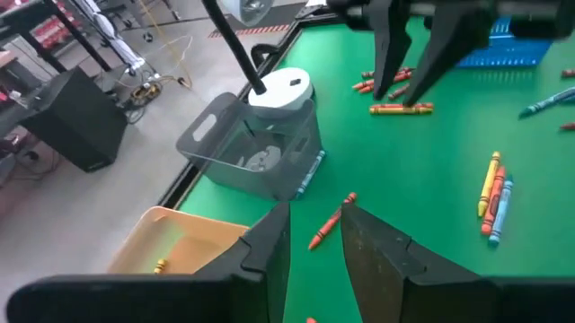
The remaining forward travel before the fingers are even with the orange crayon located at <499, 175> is 8 inches.
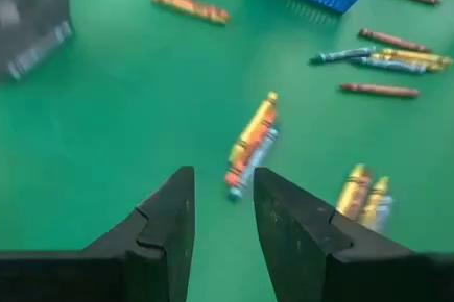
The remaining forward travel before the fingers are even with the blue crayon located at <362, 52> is 12 inches.
